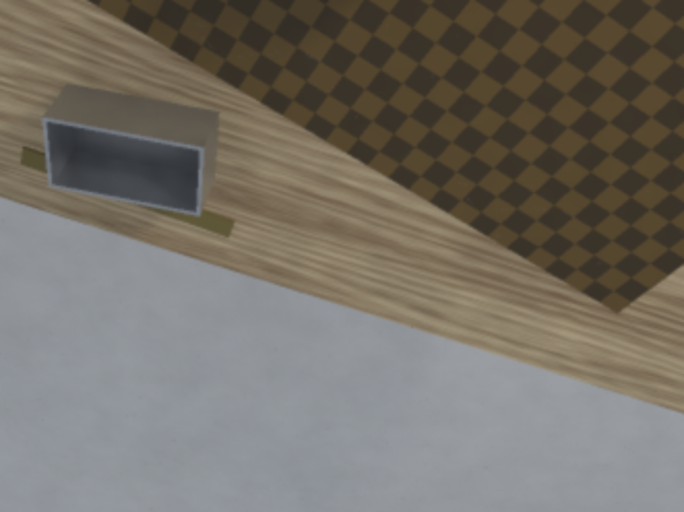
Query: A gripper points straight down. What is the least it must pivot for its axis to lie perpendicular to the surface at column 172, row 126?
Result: Approx. 90 degrees
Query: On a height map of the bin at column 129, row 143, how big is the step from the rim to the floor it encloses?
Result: Approx. 4 centimetres
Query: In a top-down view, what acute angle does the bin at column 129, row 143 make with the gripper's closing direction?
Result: Approx. 7 degrees
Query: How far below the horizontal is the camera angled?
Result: Approx. 48 degrees
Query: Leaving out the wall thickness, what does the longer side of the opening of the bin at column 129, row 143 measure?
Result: Approx. 11 centimetres
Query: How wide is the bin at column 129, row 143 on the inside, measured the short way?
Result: Approx. 5 centimetres
